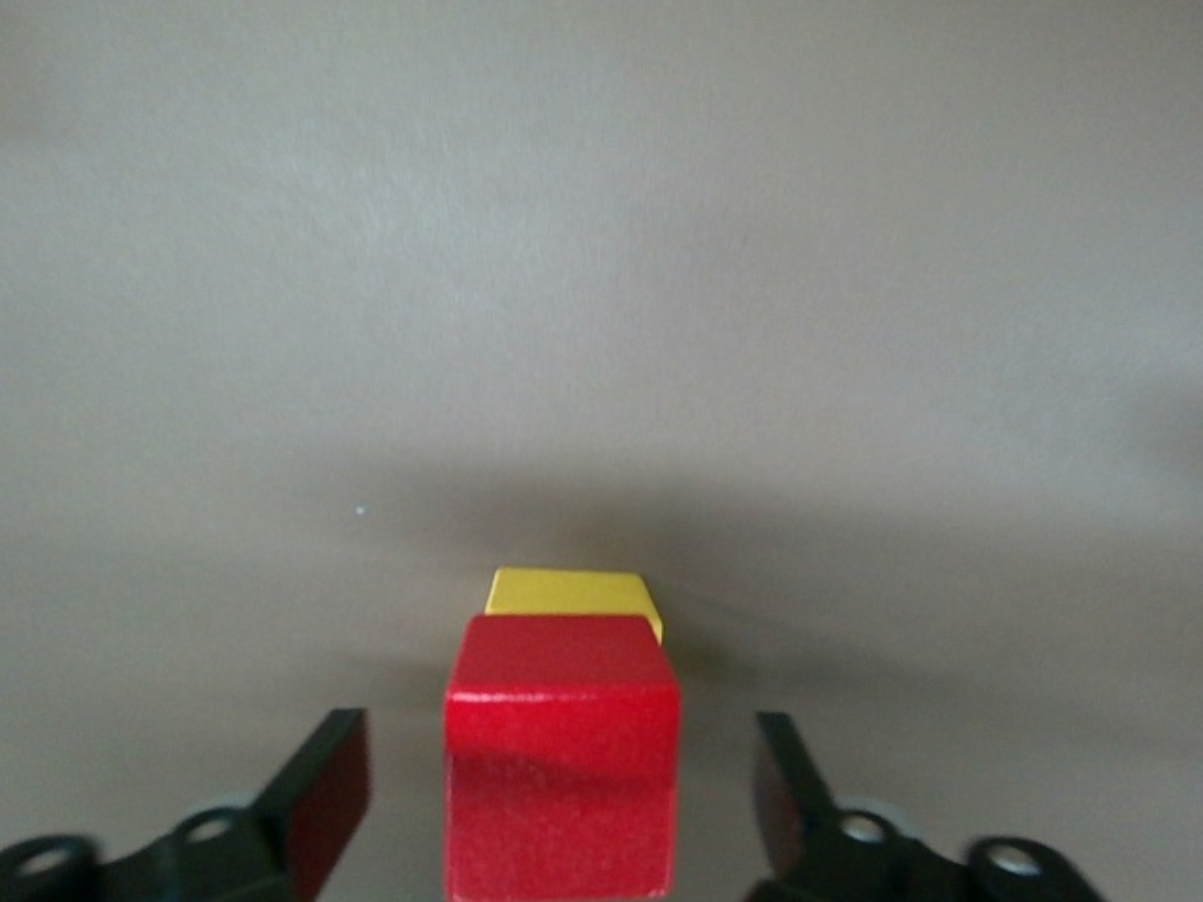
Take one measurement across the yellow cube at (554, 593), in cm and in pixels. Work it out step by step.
Actual span ≈ 5.2 cm
Edge pixels: (493, 583), (656, 610)
Span in pixels = √((656 − 493)² + (610 − 583)²) = 165 px
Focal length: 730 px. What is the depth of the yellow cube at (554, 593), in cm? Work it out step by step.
Depth = focal length × actual span / span in pixels = 730 × 5.2 / 165 = 23.0 cm
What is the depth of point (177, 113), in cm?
22.1
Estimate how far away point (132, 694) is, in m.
0.24
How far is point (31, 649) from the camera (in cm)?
23.5
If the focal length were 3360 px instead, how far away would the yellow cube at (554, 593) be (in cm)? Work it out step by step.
Depth = focal length × actual span / span in pixels = 3360 × 5.2 / 165 = 105.9 cm
